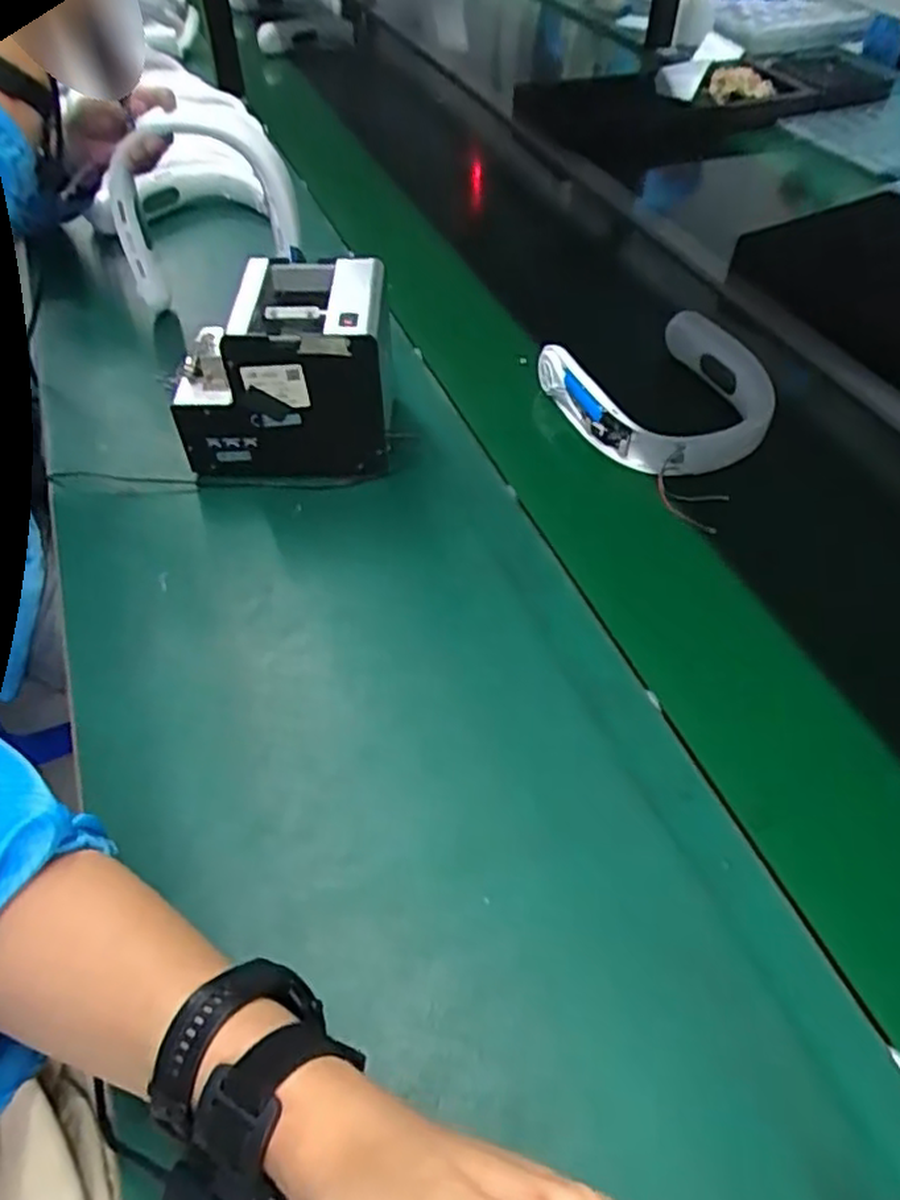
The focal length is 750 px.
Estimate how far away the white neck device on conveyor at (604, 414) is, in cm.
74.7
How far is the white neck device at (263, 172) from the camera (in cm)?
77.5
